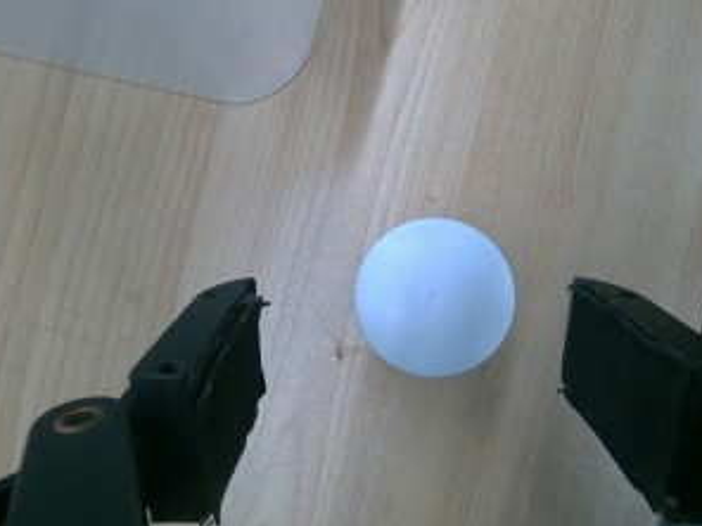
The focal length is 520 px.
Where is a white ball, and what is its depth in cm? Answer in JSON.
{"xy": [432, 285], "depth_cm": 12.8}
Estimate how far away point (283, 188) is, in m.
0.189
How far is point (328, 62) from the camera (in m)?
0.190
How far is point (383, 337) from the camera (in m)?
0.129
